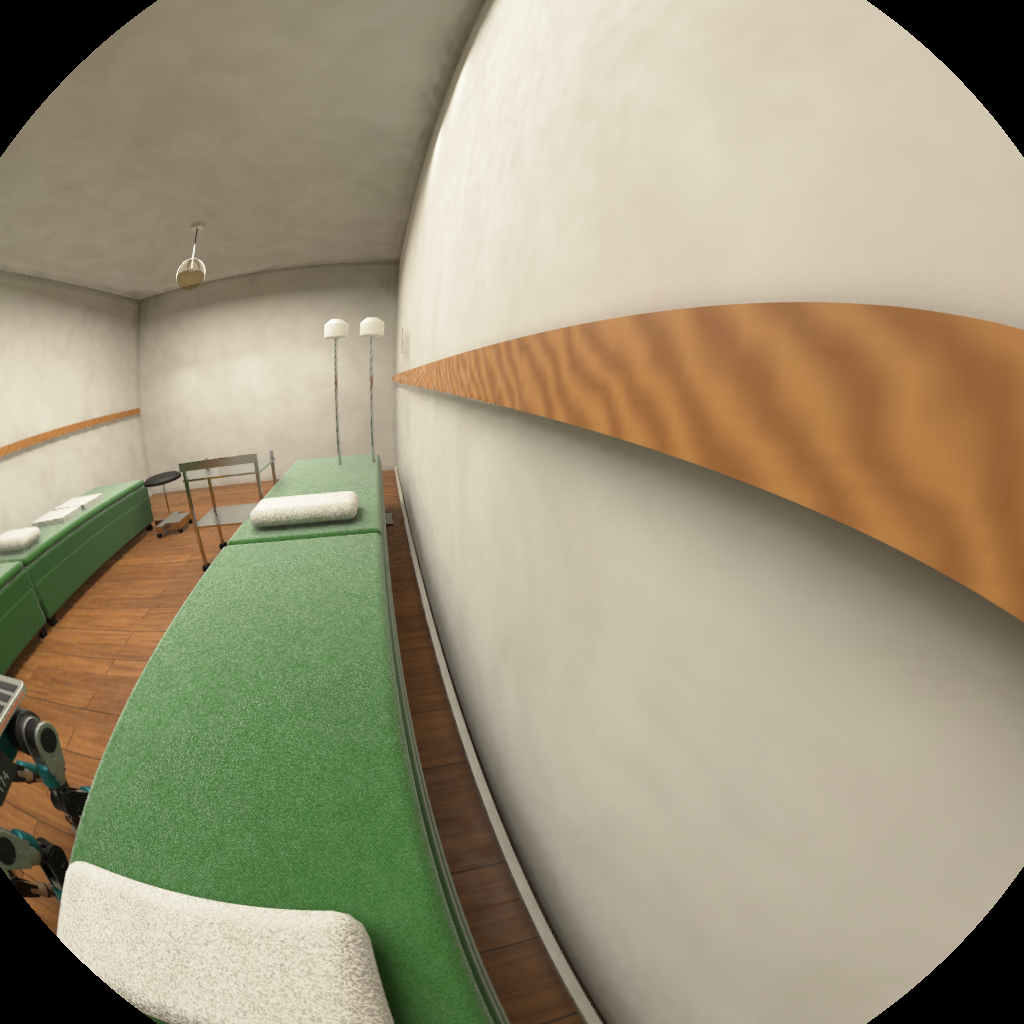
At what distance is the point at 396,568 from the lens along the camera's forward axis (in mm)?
2482

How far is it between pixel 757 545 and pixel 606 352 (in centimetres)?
15.7

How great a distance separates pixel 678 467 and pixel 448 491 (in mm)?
963

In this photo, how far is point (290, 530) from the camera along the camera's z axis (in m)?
1.66

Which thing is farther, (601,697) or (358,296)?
(358,296)

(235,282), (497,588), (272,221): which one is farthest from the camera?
(235,282)

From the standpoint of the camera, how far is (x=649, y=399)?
0.655ft

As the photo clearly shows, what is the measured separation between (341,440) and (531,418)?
483.1 centimetres

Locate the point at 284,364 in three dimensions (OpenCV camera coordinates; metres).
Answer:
(-2.971, -1.927, 4.020)

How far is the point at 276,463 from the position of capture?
4.41 meters

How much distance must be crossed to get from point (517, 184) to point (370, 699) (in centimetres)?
109.0

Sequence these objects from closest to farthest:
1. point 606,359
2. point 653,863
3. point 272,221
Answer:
point 606,359
point 653,863
point 272,221

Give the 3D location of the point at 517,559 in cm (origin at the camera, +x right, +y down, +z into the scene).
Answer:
(0.9, 7.6, 59.5)

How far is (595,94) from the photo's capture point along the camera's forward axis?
0.718ft

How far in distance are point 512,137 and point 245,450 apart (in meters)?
5.23

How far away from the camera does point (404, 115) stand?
3.893ft

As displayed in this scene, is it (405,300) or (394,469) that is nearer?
(405,300)

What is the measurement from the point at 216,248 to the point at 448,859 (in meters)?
5.01

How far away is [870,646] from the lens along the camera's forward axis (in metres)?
0.11

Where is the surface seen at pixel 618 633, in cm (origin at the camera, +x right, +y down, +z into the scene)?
(10.2, 11.6, 33.6)

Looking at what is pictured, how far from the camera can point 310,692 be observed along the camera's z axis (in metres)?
0.77

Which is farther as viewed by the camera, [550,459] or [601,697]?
[550,459]

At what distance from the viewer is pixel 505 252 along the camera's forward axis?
52.3 centimetres
